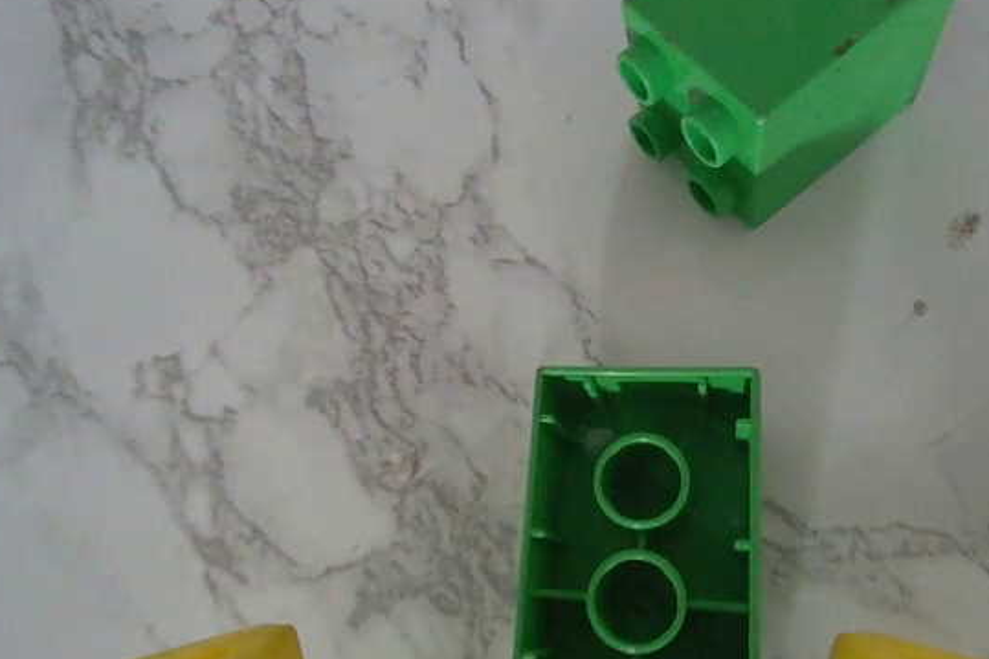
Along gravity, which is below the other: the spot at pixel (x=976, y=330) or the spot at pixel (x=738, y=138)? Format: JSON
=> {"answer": "spot at pixel (x=976, y=330)"}
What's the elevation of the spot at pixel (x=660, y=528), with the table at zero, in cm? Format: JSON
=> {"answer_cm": 2.0}
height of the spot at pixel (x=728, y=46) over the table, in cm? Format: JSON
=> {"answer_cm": 3.2}
